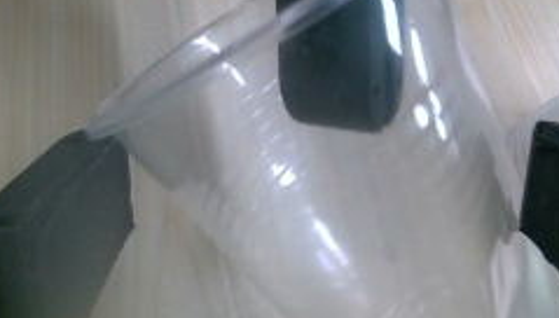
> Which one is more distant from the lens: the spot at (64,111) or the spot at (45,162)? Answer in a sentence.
Looking at the spot at (64,111) and the spot at (45,162), the one further back is the spot at (64,111).
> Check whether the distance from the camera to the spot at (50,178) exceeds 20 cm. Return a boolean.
False
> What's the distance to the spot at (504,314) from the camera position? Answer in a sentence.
Measured from the camera, the spot at (504,314) is 19 cm away.
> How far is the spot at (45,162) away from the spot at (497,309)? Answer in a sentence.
Taking depth into account, the spot at (45,162) and the spot at (497,309) are 17 cm apart.
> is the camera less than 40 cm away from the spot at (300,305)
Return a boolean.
True
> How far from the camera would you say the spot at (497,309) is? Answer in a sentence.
The spot at (497,309) is at a depth of 19 cm.
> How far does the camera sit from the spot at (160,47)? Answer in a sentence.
The spot at (160,47) has a depth from the camera of 21 cm.
